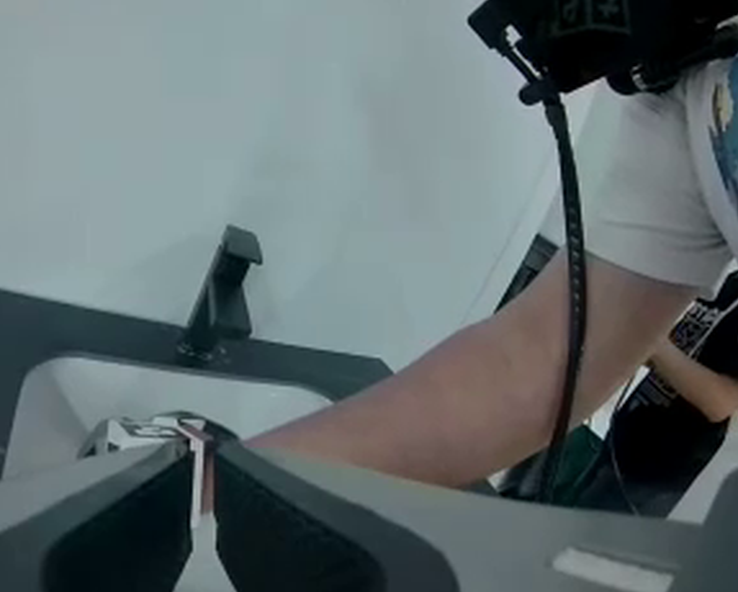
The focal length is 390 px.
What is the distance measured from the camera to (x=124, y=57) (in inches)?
12.84

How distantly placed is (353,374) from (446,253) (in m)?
0.282

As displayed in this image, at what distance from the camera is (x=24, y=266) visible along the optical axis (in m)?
0.361

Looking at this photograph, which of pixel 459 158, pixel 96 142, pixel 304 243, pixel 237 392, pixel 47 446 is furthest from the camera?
pixel 459 158

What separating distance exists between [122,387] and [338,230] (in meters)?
0.390

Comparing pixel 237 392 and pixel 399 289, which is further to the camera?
pixel 399 289

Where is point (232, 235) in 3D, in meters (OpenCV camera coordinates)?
(-0.165, -0.075, 0.459)

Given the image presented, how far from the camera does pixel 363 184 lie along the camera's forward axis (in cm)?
59.5

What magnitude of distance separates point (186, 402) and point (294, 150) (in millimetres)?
374

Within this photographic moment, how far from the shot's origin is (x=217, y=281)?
452 millimetres

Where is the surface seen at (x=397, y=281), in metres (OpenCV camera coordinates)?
(0.051, -0.025, 0.738)

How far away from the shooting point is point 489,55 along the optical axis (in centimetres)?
61.8

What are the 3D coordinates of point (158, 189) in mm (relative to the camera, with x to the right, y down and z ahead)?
(-255, -135, 422)

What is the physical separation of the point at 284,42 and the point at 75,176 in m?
0.315

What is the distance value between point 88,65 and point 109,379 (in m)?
0.384

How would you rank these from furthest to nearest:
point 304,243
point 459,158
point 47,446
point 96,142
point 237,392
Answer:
point 459,158
point 304,243
point 237,392
point 96,142
point 47,446

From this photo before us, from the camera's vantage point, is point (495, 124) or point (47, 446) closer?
point (47, 446)

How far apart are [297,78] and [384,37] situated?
14.8 centimetres

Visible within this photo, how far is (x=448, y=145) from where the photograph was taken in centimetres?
65.3

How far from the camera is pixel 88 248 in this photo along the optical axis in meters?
0.403

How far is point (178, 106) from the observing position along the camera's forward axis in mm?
389

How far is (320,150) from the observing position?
528 millimetres

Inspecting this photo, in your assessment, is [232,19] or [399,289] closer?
[232,19]
